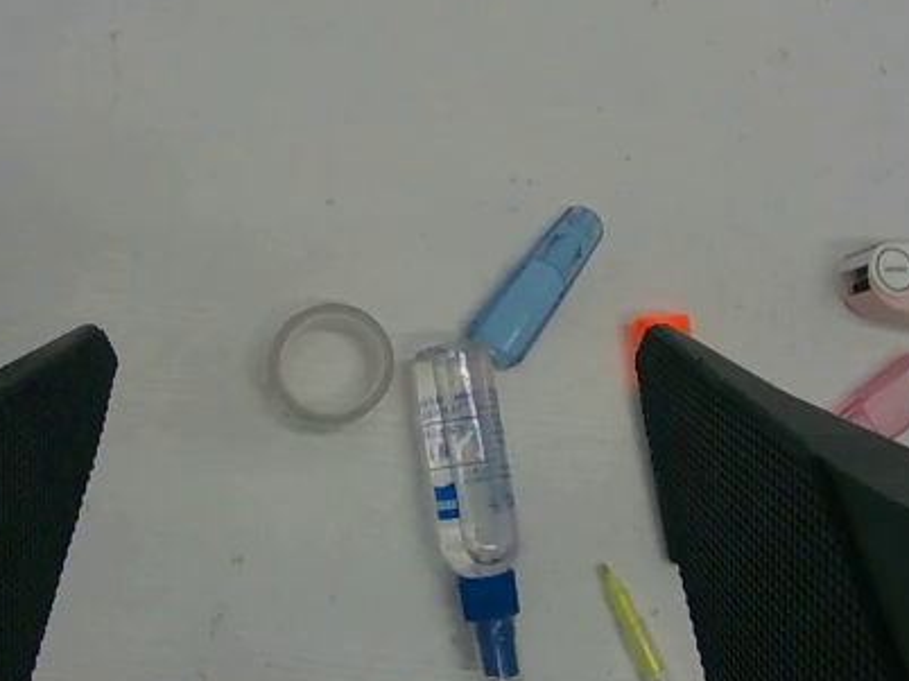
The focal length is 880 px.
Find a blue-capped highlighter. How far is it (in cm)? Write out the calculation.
Position in the image: (512, 322)
Edges: (517, 267), (562, 301)
Size in pixels = sqrt((562 - 517)^2 + (301 - 267)^2) = 56 px
True size: about 2.5 cm
Depth = focal length * true size / size in pixels = 880 * 2.5 / 56 = 39.3 cm
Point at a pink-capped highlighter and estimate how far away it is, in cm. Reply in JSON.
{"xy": [907, 390], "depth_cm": 40.4}
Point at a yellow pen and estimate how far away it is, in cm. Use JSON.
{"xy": [641, 641], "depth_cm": 35.8}
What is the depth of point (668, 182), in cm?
42.8
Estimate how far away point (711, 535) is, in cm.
11.7
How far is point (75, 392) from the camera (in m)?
0.136
